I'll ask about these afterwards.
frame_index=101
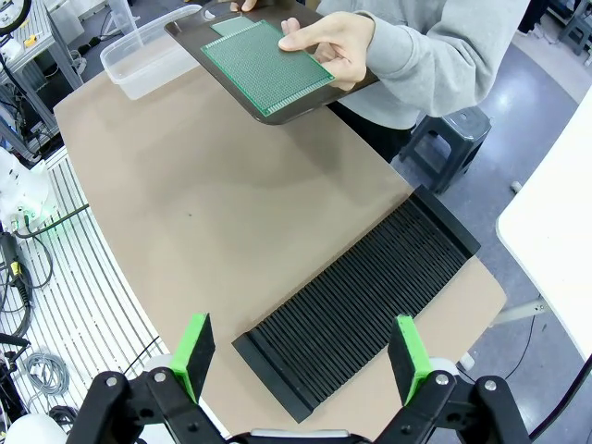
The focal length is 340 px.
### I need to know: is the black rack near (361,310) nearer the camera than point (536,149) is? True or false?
True

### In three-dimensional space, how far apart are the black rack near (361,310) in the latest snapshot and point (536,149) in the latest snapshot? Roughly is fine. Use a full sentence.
Going straight from the black rack near (361,310) in the latest snapshot to point (536,149) in the latest snapshot covers 2.11 m.

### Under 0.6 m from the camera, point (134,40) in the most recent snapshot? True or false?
False

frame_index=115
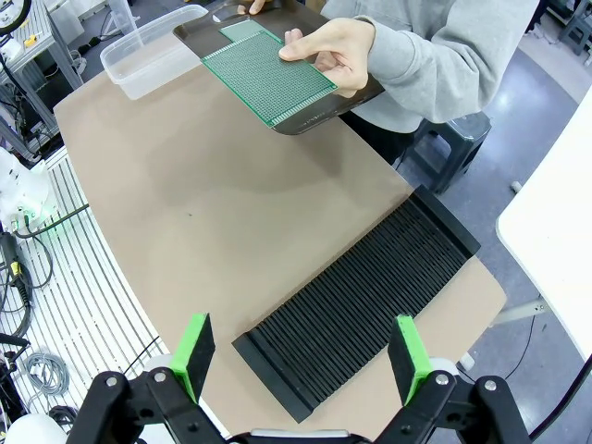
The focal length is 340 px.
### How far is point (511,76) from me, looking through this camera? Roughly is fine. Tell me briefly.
Point (511,76) appears at a camera distance of 2.09 m.

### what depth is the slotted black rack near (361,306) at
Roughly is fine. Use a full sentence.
From the lens, the slotted black rack near (361,306) is about 0.59 m away.

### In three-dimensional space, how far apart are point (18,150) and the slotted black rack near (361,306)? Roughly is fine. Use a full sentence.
Taking depth into account, point (18,150) and the slotted black rack near (361,306) are 2.18 m apart.

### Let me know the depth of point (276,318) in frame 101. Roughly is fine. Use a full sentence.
Measured from the camera, point (276,318) in frame 101 is 0.57 m away.

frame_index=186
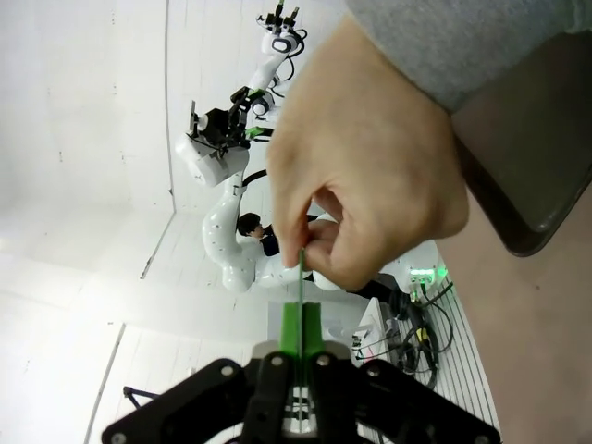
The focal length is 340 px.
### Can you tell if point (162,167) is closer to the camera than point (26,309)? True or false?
False

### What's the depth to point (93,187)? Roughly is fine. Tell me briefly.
Looking through the camera, point (93,187) is about 3.57 m away.

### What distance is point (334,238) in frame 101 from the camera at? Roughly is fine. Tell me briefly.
The depth at point (334,238) in frame 101 is 0.65 m.

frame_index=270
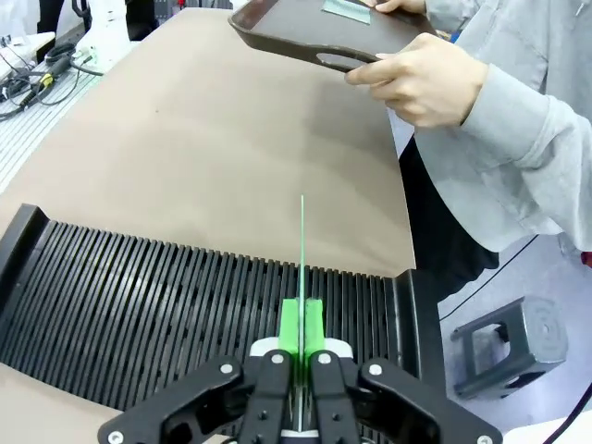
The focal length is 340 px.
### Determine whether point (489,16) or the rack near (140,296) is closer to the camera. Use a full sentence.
Point (489,16) and the rack near (140,296) differ in depth, and the closer of them is the rack near (140,296).

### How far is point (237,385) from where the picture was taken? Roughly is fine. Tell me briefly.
From the lens, point (237,385) is about 0.10 m away.

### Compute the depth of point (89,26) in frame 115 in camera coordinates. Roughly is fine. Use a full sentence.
Looking through the camera, point (89,26) in frame 115 is about 2.16 m away.

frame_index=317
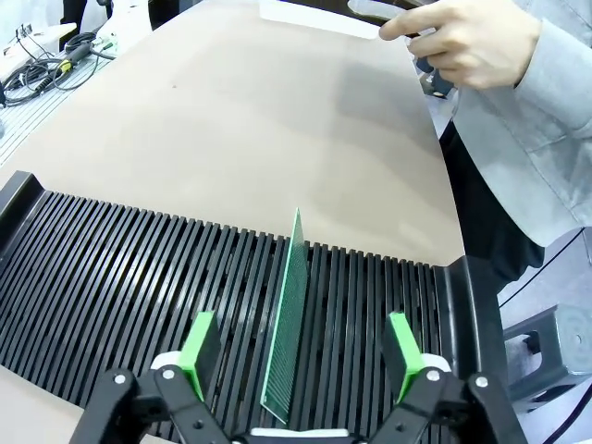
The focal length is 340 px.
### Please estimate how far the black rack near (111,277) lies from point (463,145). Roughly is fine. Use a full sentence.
Measured in 3D, the distance from the black rack near (111,277) to point (463,145) is 0.49 m.

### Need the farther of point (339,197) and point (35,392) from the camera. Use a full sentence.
Out of point (339,197) and point (35,392), the one further from the camera is point (339,197).

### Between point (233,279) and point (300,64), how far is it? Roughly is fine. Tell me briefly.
Point (300,64) and point (233,279) are 0.45 m apart.

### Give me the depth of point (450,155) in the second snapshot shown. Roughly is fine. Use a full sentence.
The estimated depth of point (450,155) in the second snapshot shown from the camera is 1.46 m.

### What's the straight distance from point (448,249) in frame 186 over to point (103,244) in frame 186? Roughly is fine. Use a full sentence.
The actual distance between point (448,249) in frame 186 and point (103,244) in frame 186 is close to 3.56 m.

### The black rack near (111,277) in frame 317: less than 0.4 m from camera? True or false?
True

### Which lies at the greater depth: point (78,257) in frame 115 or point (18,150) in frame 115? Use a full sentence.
When point (78,257) in frame 115 and point (18,150) in frame 115 are compared by camera distance, the farther is point (18,150) in frame 115.

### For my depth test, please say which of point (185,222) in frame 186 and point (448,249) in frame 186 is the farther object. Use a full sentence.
Measured from the camera, the farther of point (185,222) in frame 186 and point (448,249) in frame 186 is point (185,222) in frame 186.

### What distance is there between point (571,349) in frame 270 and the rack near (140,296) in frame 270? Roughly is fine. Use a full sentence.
Point (571,349) in frame 270 and the rack near (140,296) in frame 270 sit about 2.11 m from each other.

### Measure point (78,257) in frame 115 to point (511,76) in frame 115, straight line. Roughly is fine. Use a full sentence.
The segment joining point (78,257) in frame 115 and point (511,76) in frame 115 has a length of 3.02 m.

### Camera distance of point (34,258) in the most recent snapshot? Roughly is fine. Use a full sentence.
The camera sees point (34,258) in the most recent snapshot at a depth of 0.23 m.

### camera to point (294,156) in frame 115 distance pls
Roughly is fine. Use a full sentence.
Point (294,156) in frame 115 lies at roughly 0.72 m from the camera.

